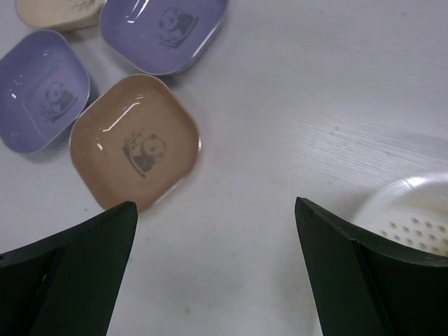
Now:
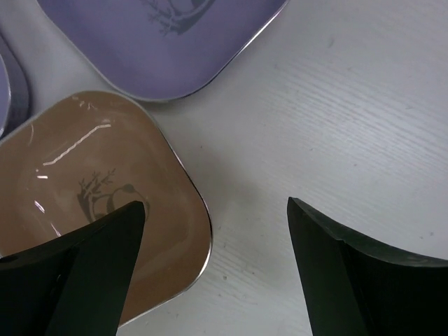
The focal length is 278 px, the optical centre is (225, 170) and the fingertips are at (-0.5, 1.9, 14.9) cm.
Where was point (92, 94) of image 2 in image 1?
[132, 78]
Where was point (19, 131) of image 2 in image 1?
[90, 107]
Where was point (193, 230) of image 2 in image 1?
[189, 150]
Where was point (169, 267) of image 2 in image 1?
[175, 172]
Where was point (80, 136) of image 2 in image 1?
[124, 110]
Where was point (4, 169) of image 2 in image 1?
[82, 132]
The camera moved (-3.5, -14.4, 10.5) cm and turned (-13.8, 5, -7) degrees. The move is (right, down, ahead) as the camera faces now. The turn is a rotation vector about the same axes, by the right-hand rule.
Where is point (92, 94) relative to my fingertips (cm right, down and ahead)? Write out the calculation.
Match in image 1: (132, 78)
Lens distortion: small
Without the rotation = (132, 78) rotated by (13.8, -5, 7) degrees = (109, -24)
Shift in y = -24 − 94 = -118 px
Pixels from centre = -24 − 170 = -194 px
Depth = (focal length × move down − pixels from centre × move ahead) ÷ shift = (278 × (-14.4) − (-194) × 10.5) ÷ (-118) = (-4003.2 − (-2037)) ÷ (-118) = -1966.2 ÷ (-118) = 16.7 cm
Right of the camera ≈ -8.1 cm
Down from the camera ≈ -4.6 cm
From the fingertips = (right, down, depth) − fingertips = (-8.1, -4.6, 16.7) − (-0.5, 1.9, 14.9) = (-7.6, -6.5, 1.8) cm
If I closed now, would that point be between the fingertips? no
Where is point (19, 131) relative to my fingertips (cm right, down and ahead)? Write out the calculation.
Match in image 1: (90, 107)
Lens distortion: small
Without the rotation = (90, 107) rotated by (13.8, -5, 7) degrees = (57, 5)
Shift in y = 5 − 131 = -126 px
Pixels from centre = 5 − 170 = -165 px
Depth = (focal length × move down − pixels from centre × move ahead) ÷ shift = (278 × (-14.4) − (-165) × 10.5) ÷ (-126) = (-4003.2 − (-1732.5)) ÷ (-126) = -2270.7 ÷ (-126) = 18.0 cm
Right of the camera ≈ -13.5 cm
Down from the camera ≈ -2.6 cm
From the fingertips = (right, down, depth) − fingertips = (-13.5, -2.6, 18.0) − (-0.5, 1.9, 14.9) = (-13.0, -4.5, 3.1) cm
If I closed now, would that point be between the fingertips? no
